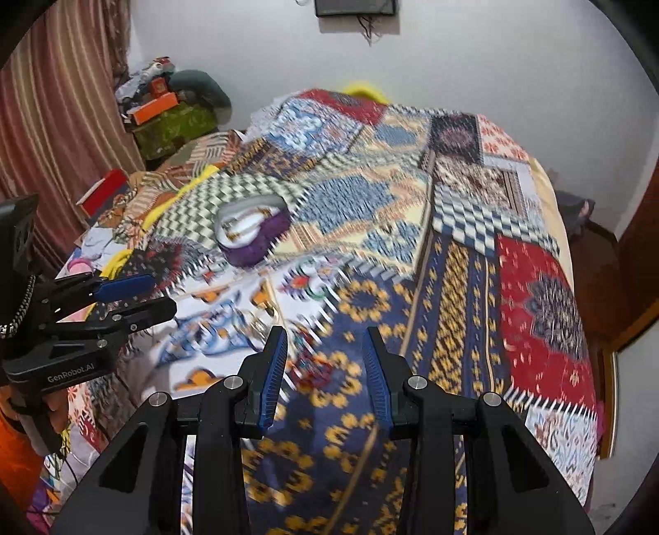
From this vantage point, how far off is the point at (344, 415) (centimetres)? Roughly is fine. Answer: 14
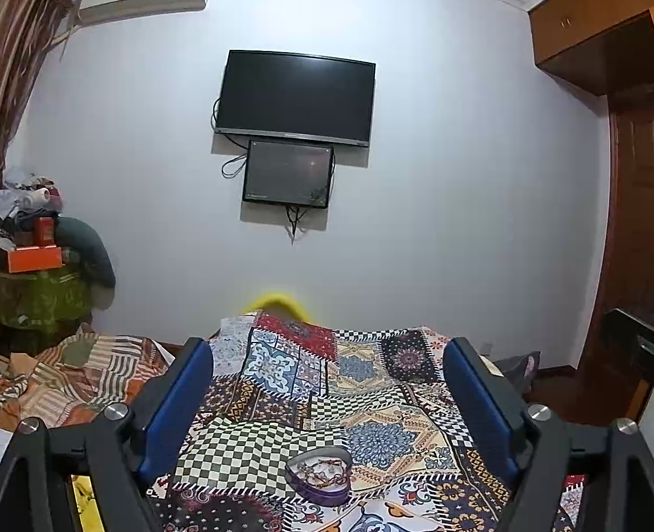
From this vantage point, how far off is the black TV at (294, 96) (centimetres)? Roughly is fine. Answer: 145
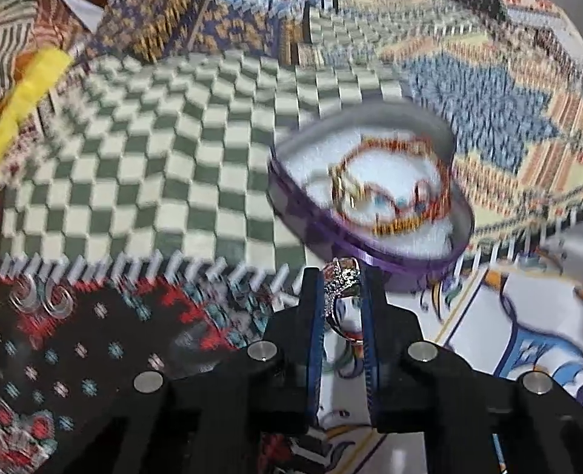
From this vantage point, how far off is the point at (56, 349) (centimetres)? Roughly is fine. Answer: 15
